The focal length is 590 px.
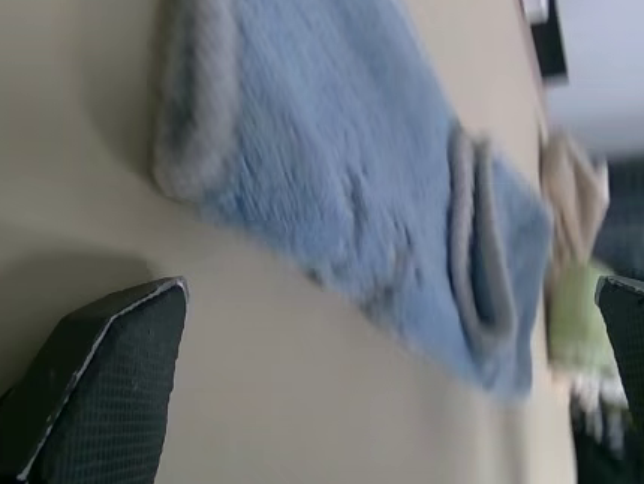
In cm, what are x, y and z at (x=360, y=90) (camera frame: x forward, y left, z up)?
(15.7, -1.0, 4.0)

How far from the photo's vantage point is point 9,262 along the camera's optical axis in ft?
0.244

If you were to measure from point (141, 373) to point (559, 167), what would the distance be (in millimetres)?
706

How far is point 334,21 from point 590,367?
23.41 inches

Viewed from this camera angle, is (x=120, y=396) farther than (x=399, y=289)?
No

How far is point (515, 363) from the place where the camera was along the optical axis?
35.3 centimetres

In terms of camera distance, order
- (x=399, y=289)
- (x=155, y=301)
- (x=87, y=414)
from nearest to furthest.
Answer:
(x=87, y=414) → (x=155, y=301) → (x=399, y=289)

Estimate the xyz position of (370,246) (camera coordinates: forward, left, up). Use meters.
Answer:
(0.151, -0.013, -0.001)

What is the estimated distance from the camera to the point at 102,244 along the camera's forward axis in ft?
0.287

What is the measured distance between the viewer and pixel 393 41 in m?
0.184

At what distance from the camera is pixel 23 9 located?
7.8cm

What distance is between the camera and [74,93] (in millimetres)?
84

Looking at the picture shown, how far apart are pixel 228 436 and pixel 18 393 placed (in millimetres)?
49

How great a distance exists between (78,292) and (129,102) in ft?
0.102

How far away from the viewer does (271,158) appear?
0.357 feet

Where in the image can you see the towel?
(340, 185)

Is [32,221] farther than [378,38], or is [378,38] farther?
[378,38]

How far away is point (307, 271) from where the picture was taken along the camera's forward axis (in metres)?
0.134
